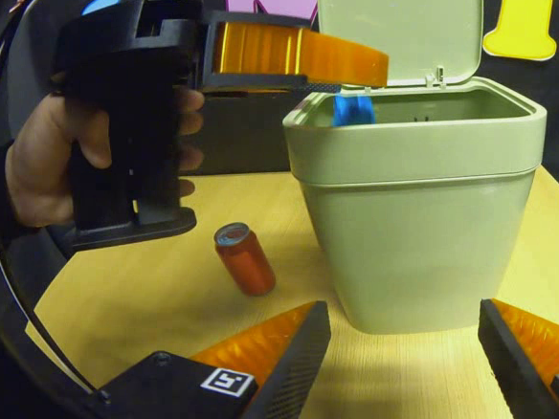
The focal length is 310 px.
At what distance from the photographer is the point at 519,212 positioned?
18.0 centimetres

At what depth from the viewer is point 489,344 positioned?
3.88 inches

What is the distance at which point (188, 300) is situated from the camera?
0.48m

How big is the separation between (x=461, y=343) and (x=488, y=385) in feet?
0.23

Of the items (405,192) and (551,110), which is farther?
(551,110)

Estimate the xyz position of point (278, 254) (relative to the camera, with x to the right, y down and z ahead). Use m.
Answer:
(-0.006, 0.088, 0.533)

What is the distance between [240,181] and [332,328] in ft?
1.80

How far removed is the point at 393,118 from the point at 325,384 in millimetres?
378

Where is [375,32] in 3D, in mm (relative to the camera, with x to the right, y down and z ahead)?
(90, -226, 279)

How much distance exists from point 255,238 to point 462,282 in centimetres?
27.2

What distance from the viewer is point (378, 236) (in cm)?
22.7

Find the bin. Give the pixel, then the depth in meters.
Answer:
(416, 206), 0.199 meters

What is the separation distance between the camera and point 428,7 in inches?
9.34

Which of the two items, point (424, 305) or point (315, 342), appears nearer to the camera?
point (315, 342)

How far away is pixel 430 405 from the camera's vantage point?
232mm

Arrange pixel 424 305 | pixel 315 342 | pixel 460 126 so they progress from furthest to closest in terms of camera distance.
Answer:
pixel 424 305 → pixel 460 126 → pixel 315 342

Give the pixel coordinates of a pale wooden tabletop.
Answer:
(402, 416)

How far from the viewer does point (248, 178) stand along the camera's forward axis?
0.83m

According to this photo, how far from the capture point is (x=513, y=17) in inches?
12.09
